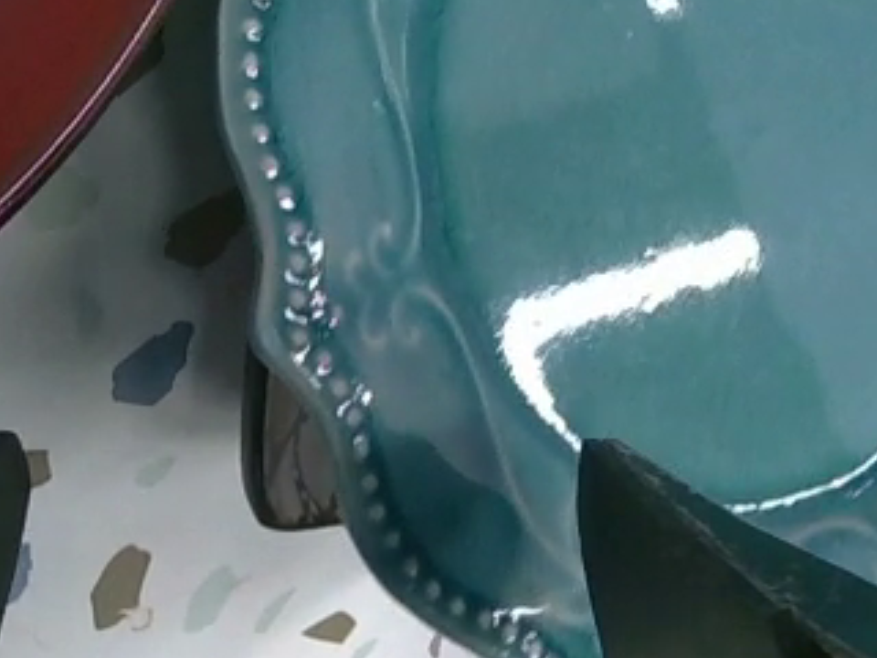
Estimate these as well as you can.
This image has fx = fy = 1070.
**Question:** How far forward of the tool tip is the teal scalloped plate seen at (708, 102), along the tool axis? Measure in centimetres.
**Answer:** 6.6cm.

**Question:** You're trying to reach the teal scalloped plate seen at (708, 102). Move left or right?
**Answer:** Right.

